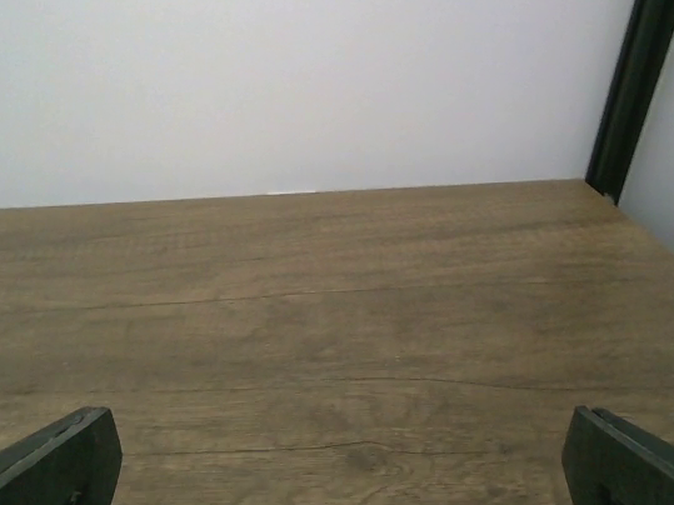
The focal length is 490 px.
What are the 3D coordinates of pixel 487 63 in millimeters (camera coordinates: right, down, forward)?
(141, -178, 460)

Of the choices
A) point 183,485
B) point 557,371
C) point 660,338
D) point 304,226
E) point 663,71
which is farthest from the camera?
point 663,71

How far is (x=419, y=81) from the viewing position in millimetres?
465

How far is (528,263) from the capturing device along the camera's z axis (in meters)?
0.362

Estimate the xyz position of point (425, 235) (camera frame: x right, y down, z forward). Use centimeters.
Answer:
(7.3, -1.4, 40.1)

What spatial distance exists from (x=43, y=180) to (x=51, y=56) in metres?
0.125

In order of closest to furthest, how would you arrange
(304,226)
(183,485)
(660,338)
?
(183,485) → (660,338) → (304,226)

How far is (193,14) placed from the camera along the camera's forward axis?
41.8 centimetres

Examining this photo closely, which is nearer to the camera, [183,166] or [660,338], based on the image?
[660,338]

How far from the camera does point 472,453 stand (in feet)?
0.738

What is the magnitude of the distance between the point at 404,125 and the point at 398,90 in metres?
0.035

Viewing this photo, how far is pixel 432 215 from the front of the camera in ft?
1.415

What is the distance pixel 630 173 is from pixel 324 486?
46.4 centimetres

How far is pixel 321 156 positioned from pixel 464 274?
21.3 cm

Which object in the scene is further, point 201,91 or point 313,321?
point 201,91

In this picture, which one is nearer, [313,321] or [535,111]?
[313,321]

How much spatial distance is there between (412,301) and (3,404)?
9.61 inches

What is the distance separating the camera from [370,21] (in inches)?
17.07

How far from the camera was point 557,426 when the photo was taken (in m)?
0.236

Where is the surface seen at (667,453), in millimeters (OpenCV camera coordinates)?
(50, 30, 73)

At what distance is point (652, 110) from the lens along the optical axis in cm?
46.9

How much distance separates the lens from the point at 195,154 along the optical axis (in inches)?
19.06

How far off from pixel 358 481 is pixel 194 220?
0.289 m
